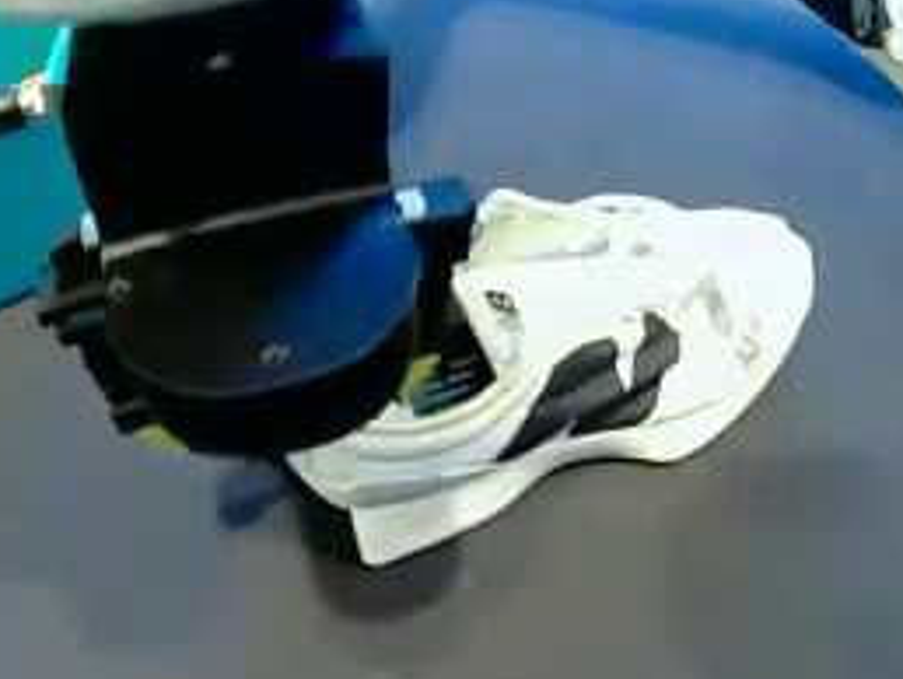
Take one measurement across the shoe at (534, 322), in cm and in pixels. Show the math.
Physical span: about 12.2 cm
Edge pixels: (490, 198), (583, 458)
Apparent span = sqrt((583 - 490)^2 + (458 - 198)^2) = 276 px
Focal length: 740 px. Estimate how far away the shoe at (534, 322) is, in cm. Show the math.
Distance = focal length * physical span / apparent span = 740 * 12.2 / 276 = 32.7 cm
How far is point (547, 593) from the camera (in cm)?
33.0
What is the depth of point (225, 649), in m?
0.33
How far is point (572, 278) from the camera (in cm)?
30.7
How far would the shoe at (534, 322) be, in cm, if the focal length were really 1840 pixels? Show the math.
Distance = focal length * physical span / apparent span = 1840 * 12.2 / 276 = 81.3 cm
